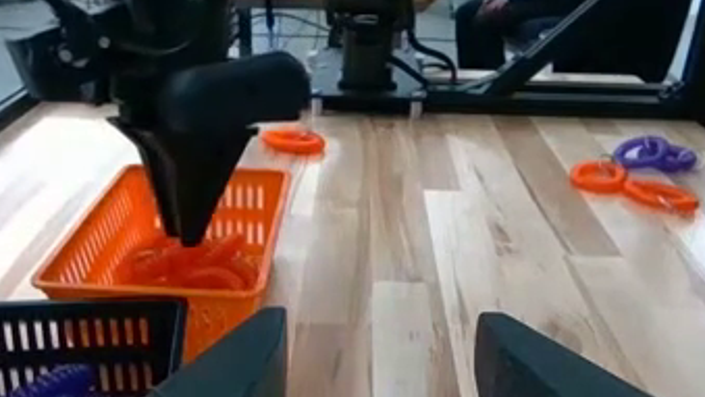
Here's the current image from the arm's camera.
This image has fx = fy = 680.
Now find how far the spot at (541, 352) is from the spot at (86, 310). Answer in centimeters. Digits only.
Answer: 26.1
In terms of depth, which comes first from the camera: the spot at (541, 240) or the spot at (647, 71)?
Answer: spot at (541, 240)
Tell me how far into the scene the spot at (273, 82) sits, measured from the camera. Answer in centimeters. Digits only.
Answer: 30.6
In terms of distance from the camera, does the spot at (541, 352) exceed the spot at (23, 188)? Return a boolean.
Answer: False
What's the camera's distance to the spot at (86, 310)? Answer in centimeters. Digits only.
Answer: 30.3
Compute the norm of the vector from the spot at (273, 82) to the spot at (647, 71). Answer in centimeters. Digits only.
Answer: 68.1
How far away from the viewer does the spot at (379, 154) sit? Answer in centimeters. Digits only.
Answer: 62.2
